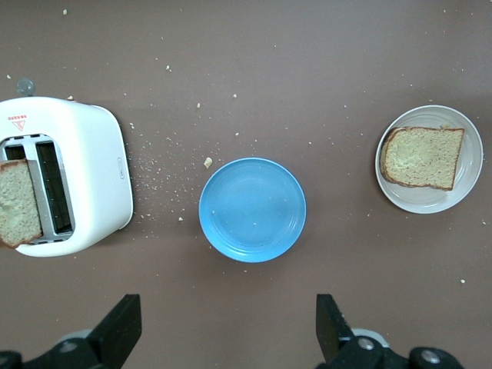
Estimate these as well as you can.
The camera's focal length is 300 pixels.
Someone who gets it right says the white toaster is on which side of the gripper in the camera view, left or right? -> left
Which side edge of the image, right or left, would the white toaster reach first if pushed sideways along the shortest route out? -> left
